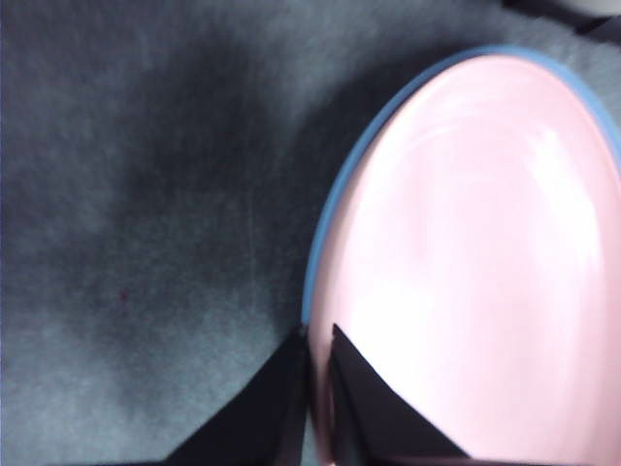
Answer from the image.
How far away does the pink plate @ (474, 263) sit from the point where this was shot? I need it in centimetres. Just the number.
19.4
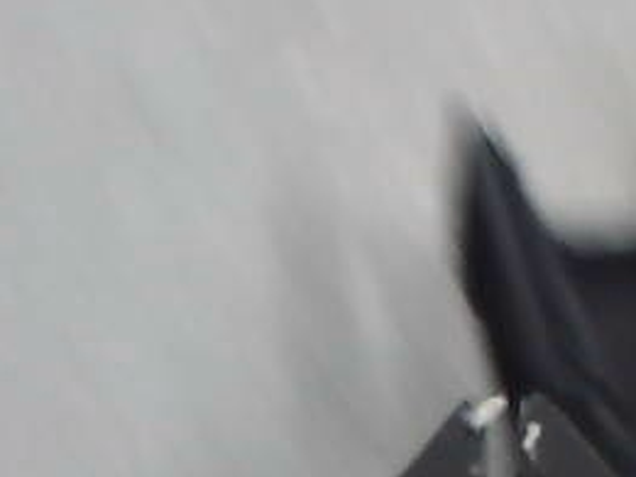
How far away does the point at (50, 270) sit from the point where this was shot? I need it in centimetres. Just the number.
46.3
